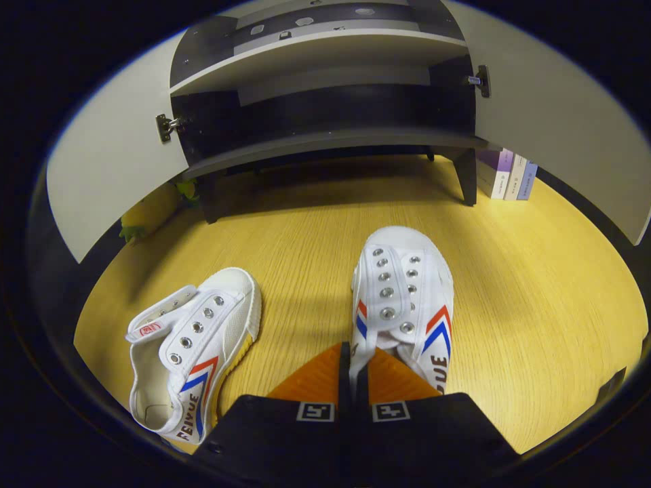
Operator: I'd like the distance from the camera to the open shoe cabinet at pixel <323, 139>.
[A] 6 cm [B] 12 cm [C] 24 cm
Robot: C
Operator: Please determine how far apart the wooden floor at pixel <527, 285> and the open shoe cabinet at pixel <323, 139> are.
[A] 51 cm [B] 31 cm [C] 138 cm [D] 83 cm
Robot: B
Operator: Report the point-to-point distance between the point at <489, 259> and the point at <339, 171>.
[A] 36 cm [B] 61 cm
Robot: A
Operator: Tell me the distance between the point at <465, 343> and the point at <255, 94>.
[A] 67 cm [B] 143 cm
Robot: A
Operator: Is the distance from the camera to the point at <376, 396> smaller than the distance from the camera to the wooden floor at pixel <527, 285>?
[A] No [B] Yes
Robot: B
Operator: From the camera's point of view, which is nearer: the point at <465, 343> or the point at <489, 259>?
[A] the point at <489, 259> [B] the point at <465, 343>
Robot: B
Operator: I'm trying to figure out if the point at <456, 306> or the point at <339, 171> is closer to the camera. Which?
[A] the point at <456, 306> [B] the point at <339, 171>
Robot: A
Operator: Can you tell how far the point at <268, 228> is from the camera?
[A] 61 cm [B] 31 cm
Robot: B
